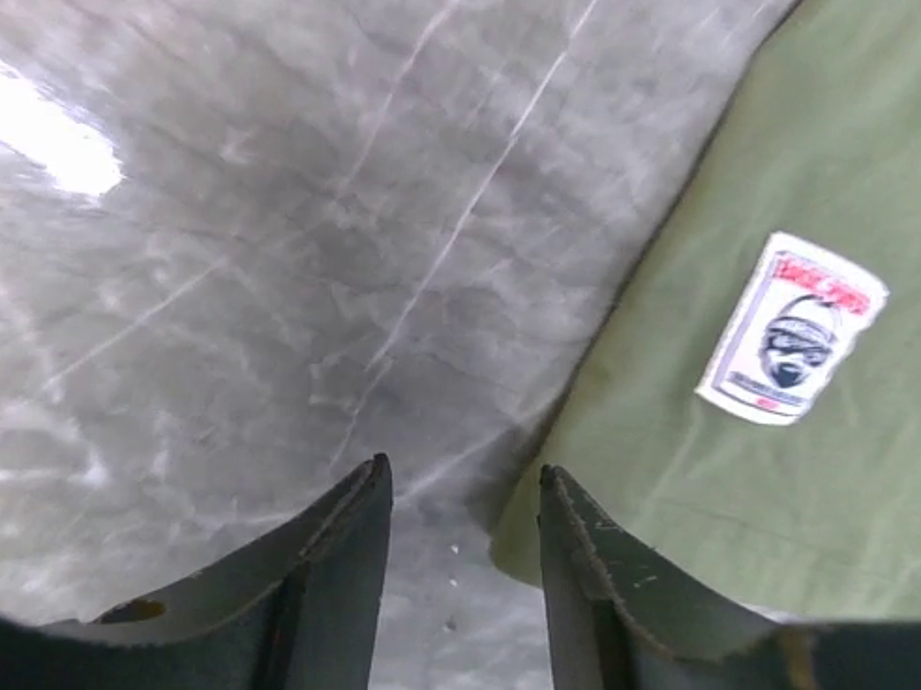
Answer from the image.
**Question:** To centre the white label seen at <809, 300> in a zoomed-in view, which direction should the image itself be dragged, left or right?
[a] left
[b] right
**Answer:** [a]

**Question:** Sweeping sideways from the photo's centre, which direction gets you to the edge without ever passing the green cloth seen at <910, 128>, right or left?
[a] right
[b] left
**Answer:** [b]

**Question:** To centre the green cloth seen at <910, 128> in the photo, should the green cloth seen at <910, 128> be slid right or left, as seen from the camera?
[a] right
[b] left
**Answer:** [b]

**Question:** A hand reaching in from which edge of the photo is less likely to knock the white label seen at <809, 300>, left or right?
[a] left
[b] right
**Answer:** [a]

